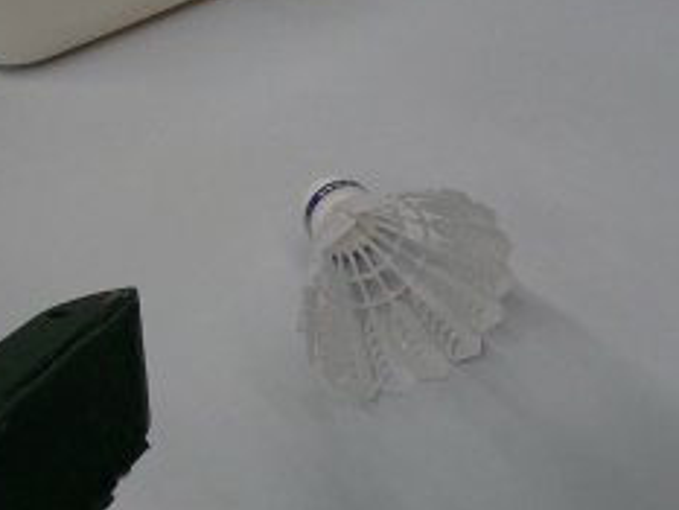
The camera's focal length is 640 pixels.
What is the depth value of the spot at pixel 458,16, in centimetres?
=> It's about 33.7 cm away.
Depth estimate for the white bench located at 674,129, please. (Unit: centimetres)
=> 24.6 cm or so.
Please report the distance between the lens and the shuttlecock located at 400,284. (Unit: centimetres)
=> That's 20.4 cm.
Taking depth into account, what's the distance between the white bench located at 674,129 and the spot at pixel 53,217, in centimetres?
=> About 25.3 cm.
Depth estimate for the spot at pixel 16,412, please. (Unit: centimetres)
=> 6.4 cm or so.
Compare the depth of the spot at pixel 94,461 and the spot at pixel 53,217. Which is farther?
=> That would be the spot at pixel 53,217.
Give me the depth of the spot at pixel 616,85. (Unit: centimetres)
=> Maybe 27.3 cm.
